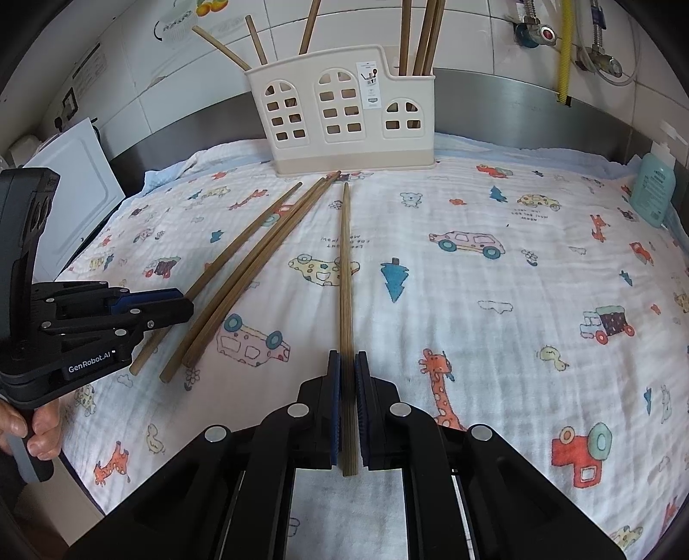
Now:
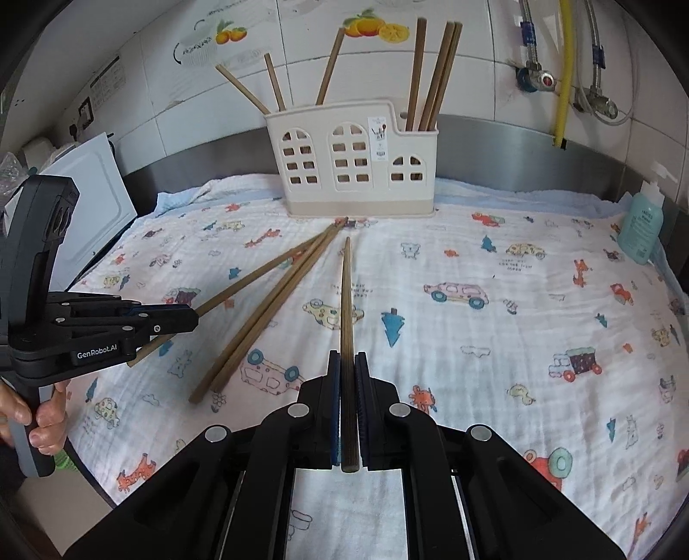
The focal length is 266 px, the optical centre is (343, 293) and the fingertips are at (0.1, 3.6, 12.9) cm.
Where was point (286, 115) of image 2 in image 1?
[268, 68]
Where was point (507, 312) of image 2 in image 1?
[526, 263]
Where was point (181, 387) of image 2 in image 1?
[155, 364]
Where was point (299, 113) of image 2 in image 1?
[282, 64]
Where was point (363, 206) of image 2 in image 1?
[357, 158]
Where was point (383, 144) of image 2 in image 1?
[375, 90]
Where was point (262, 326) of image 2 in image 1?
[242, 287]
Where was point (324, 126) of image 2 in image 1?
[309, 75]
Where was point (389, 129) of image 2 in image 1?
[380, 73]
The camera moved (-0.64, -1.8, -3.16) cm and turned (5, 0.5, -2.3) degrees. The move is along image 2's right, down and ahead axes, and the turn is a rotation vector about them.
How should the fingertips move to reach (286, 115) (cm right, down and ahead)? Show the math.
Same point in image 1: (268, 68)
Lens distortion: too large to triangulate
Depth ~ 23.5 cm
Right of the camera ~ -6.2 cm
Down from the camera ~ -19.2 cm
From the fingertips = (right, down, depth) - fingertips = (-6.2, -19.2, 23.5) - (0.1, 3.6, 12.9) = (-6.3, -22.8, 10.6) cm
Is that point where the fingertips would close? no
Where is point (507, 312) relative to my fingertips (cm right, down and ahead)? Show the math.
Same point in image 1: (526, 263)
Lens distortion: too large to triangulate
Depth ~ 18.6 cm
Right of the camera ~ 13.3 cm
Down from the camera ~ 1.6 cm
From the fingertips = (right, down, depth) - fingertips = (13.3, 1.6, 18.6) - (0.1, 3.6, 12.9) = (13.2, -2.0, 5.7) cm
Is that point where the fingertips would close? no
